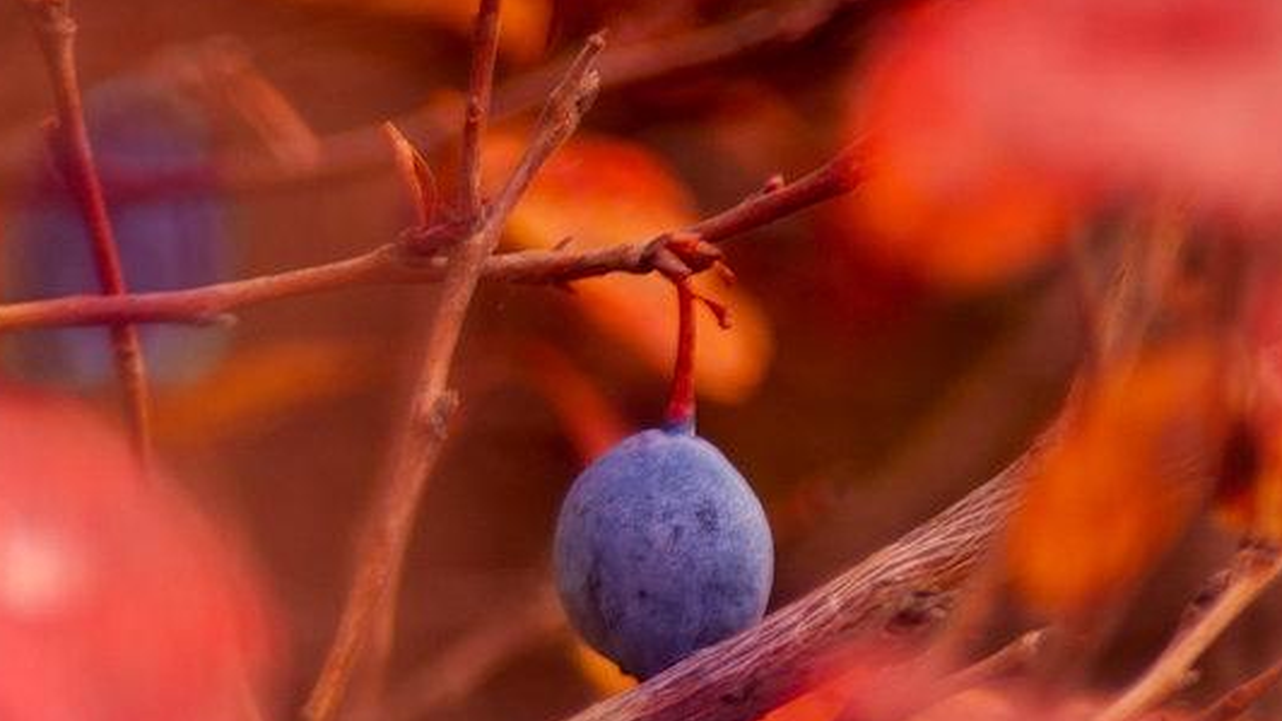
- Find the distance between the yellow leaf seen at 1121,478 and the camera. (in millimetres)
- 99 mm
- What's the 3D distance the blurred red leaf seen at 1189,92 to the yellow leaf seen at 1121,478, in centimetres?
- 1.5 cm
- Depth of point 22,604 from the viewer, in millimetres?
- 101 mm
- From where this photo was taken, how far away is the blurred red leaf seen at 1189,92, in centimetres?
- 8.9 cm
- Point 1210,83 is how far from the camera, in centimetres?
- 8.9 cm
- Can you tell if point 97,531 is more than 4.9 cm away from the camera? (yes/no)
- yes
